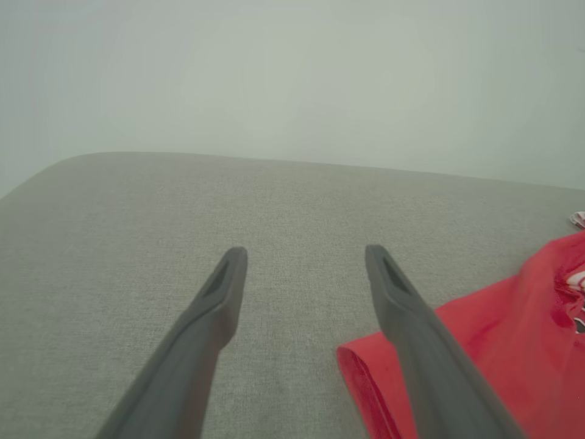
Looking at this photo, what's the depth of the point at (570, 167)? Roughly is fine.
It's 68 centimeters away.
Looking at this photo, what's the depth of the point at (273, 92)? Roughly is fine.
It's 60 centimeters away.
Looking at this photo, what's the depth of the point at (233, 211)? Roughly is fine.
It's 33 centimeters away.
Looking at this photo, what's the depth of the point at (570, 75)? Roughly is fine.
It's 57 centimeters away.
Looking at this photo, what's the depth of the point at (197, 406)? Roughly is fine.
It's 6 centimeters away.
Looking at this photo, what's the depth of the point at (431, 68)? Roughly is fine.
It's 58 centimeters away.
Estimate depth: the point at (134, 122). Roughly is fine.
It's about 64 centimeters away.
